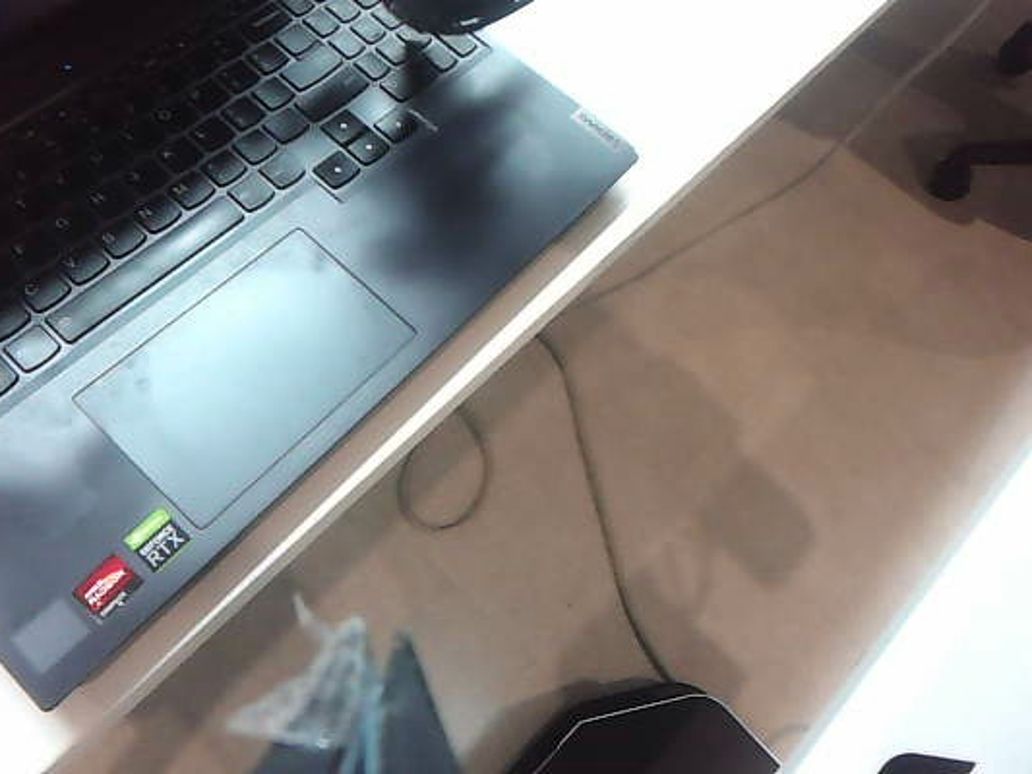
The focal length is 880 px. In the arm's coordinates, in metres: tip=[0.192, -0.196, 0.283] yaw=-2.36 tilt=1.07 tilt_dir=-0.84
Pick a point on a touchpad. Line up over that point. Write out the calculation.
Touchpad: at (241, 368)
Going straight down, the gripper lands: below the image
Offset right in the image: about -0.061 m
Offset up in the image: about 0.155 m
Image right, in the arm's axes = (cos(yaw), sin(yaw)) = (cos(-2.36), sin(-2.36)) = (-0.710, -0.704)
Image up, in the arm's axes = (-sin(yaw), cos(yaw)) = (0.704, -0.710)
Move = offset right * image right + offset up * image up = -0.061 * (-0.710, -0.704) + 0.155 * (0.704, -0.710) = (0.152, -0.067) m
Goal = tip + move = (0.192, -0.196) + (0.152, -0.067) = (0.344, -0.263) m
Distance to move = sqrt(0.152^2 + (-0.067)^2) = 0.166 m
Already lined up (within 0.02 m)? 0.166 >= 0.02, so no
